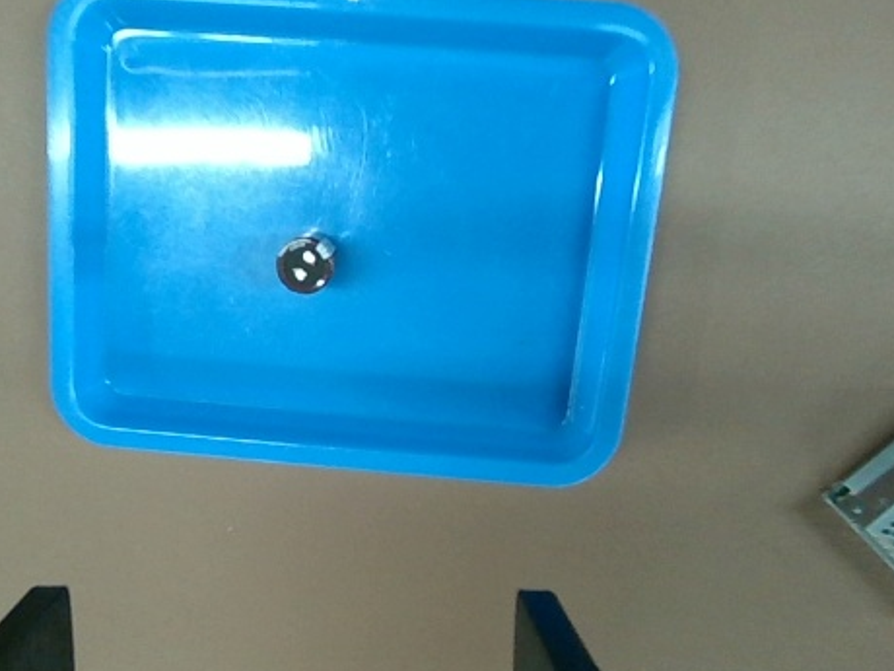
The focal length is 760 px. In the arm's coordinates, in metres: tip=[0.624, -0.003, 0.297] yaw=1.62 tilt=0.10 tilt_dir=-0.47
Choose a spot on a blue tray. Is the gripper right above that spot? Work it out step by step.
Blue tray: at (461, 142)
Where the gripper would land: (347, 363)
Error right in the image ≈ 0.068 m
Error up in the image ≈ 0.128 m
Image right, in the arm's axes = (cos(yaw), sin(yaw)) = (cos(1.62), sin(1.62)) = (-0.049, 0.999)
Image up, in the arm's axes = (-sin(yaw), cos(yaw)) = (-0.999, -0.049)
Move = error right × image right + error up × image up = 0.068 × (-0.049, 0.999) + 0.128 × (-0.999, -0.049) = (-0.131, 0.062) m
Target = tip + move = (0.624, -0.003) + (-0.131, 0.062) = (0.493, 0.059) m
Distance to move = √((-0.131)² + 0.062²) = 0.145 m
Lined up (within 0.02 m)? 0.145 ≥ 0.02, so no
